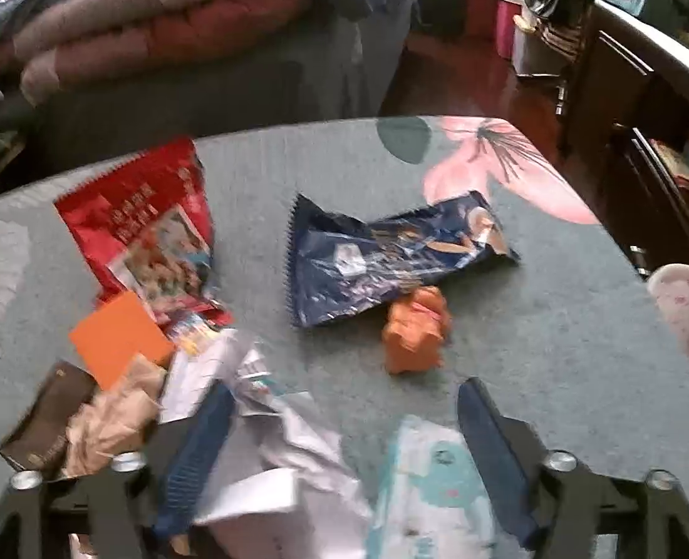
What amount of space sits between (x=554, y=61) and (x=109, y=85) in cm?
194.7

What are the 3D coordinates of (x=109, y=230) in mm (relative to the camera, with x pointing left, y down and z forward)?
(133, -28, 187)

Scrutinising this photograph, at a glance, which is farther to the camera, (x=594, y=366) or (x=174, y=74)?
(x=174, y=74)

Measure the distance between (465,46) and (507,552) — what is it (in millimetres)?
2642

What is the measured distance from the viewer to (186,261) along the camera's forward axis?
197 millimetres

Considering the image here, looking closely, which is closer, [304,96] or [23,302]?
[23,302]

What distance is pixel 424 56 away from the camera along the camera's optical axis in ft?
6.17

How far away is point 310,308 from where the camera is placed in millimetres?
176

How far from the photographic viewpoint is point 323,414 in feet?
0.52

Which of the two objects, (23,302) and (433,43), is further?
(433,43)

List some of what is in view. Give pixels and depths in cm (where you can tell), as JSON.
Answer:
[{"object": "grey floral tablecloth", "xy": [568, 330], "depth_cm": 18.2}, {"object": "orange crumpled wrapper", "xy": [414, 333], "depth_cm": 16.1}, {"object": "pale wet-wipe pack", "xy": [427, 549]}, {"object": "red snack bag", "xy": [148, 230], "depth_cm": 19.7}, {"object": "brown packet", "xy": [48, 420], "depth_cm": 11.4}, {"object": "dark blue snack bag", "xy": [393, 255], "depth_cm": 19.7}]

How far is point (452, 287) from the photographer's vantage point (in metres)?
0.20

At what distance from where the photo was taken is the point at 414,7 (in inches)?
60.87

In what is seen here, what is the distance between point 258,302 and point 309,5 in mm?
442

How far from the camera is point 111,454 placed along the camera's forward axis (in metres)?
0.09

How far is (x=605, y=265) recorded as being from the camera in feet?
0.69

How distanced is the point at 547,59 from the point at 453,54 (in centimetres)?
60.3

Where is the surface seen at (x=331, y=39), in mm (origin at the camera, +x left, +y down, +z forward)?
(19, -339, 465)
